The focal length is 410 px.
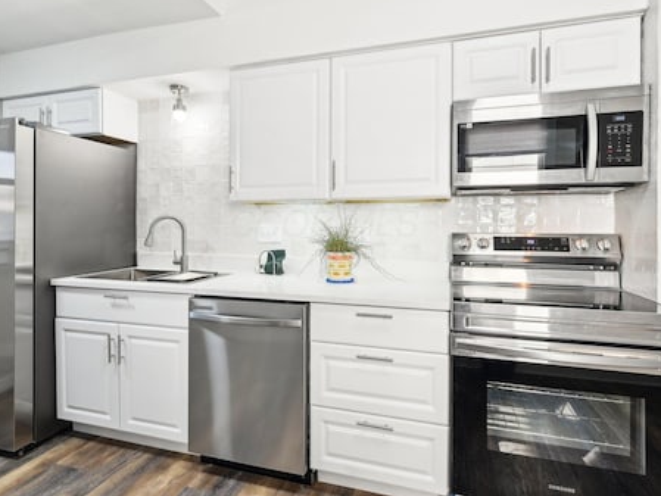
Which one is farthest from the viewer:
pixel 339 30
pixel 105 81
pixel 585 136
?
pixel 105 81

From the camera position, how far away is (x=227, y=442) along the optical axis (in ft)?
6.73

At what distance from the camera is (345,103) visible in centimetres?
215

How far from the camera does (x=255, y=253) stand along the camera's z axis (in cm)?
271

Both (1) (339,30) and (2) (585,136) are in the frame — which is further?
(1) (339,30)

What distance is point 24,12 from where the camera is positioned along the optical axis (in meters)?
2.27

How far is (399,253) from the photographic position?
2.40 meters

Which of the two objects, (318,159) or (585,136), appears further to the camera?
(318,159)

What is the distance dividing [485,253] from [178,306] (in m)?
1.60

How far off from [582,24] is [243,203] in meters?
2.07

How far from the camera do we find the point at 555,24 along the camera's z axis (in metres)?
1.84

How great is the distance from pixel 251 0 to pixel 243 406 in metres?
2.17

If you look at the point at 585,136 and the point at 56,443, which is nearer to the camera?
the point at 585,136

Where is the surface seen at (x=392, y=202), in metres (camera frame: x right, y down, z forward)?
(0.36, -0.27, 2.41)

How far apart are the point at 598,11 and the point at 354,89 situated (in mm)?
1126

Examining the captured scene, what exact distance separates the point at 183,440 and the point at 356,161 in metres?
1.69

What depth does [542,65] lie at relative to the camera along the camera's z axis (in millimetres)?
1863

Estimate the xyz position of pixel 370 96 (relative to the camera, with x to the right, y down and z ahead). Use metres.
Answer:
(0.20, -0.79, 2.10)

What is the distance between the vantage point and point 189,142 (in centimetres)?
283

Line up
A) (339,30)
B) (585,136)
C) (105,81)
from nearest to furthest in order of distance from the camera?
(585,136) < (339,30) < (105,81)

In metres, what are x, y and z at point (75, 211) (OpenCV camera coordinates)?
(-1.54, -0.23, 2.46)

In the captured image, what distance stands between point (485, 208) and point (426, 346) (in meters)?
0.90

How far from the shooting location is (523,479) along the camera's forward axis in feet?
5.28
